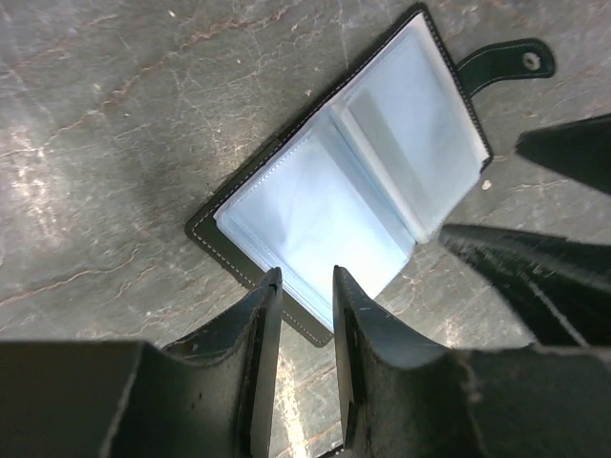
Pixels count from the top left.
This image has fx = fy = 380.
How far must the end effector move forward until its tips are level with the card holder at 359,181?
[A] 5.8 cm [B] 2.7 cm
A
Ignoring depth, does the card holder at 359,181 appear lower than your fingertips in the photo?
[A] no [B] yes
A
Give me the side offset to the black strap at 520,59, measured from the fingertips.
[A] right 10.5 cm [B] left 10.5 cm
A
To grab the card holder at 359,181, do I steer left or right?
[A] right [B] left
A
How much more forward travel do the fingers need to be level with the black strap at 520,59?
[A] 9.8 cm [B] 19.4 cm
A
